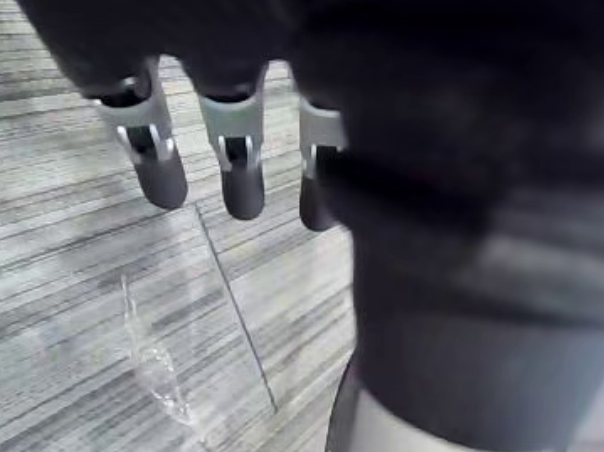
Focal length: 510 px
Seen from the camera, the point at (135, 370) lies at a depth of 52.4 centimetres.
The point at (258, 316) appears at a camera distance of 66.1 centimetres.
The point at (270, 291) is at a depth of 68.4 centimetres.
